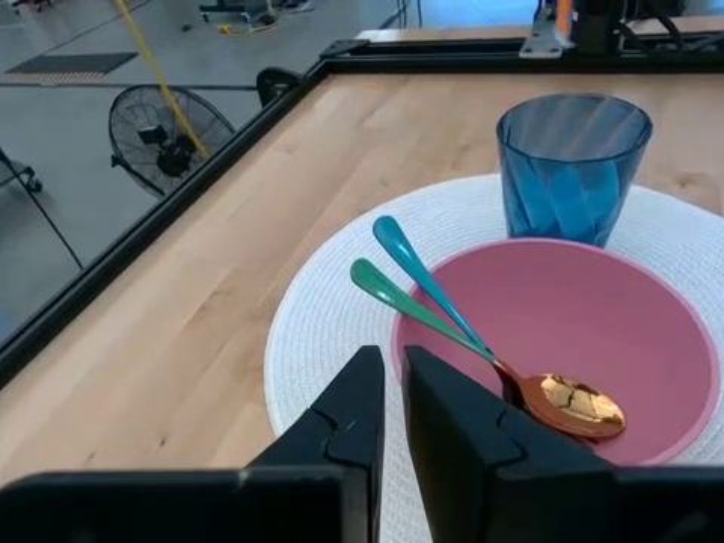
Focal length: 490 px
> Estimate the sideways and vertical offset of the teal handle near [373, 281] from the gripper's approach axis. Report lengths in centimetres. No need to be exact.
1 centimetre right, 4 centimetres down.
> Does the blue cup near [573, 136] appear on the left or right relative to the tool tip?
Right.
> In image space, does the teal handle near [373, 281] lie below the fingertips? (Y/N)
N.
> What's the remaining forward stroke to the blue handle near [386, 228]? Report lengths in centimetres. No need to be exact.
18 centimetres.
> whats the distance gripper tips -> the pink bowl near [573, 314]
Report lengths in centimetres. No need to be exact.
22 centimetres.
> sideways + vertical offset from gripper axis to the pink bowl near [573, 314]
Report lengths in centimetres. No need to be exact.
Move 13 centimetres right and 6 centimetres down.
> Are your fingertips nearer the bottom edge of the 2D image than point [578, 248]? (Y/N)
Y.
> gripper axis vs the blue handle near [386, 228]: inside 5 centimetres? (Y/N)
Y.
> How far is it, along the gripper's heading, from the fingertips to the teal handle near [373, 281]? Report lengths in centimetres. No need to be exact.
15 centimetres.
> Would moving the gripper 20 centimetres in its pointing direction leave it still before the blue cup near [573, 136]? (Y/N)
Y.
